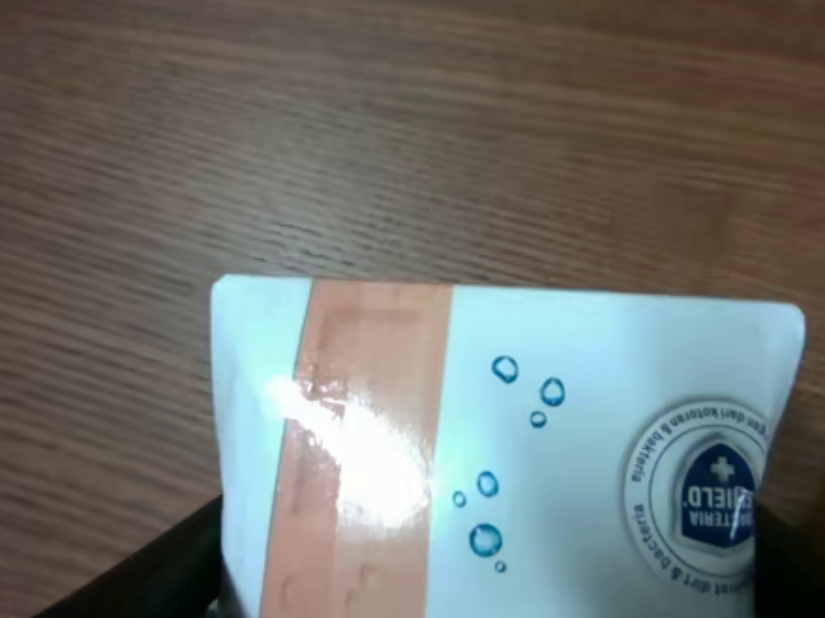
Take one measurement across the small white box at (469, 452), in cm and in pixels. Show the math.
Physical size ≈ 6.8 cm
Endpoints: (220, 452), (767, 452)
Apparent size = 767 − 220 = 547 px
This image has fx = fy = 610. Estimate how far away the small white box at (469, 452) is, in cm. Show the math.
Distance from the camera = focal length × physical size ÷ apparent size = 610 × 6.8 ÷ 547 = 7.6 cm
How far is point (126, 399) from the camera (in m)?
0.129
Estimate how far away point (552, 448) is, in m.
0.073
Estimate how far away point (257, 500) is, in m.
0.074
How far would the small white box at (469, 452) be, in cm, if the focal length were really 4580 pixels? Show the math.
Distance from the camera = focal length × physical size ÷ apparent size = 4580 × 6.8 ÷ 547 = 56.9 cm
